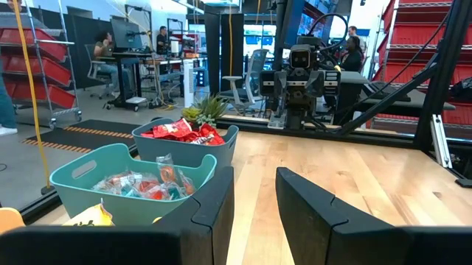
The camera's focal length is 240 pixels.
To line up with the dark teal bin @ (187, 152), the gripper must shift left.
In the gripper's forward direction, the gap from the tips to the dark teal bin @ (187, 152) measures 0.304 m.
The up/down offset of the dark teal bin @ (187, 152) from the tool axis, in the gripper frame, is 0.123 m down.
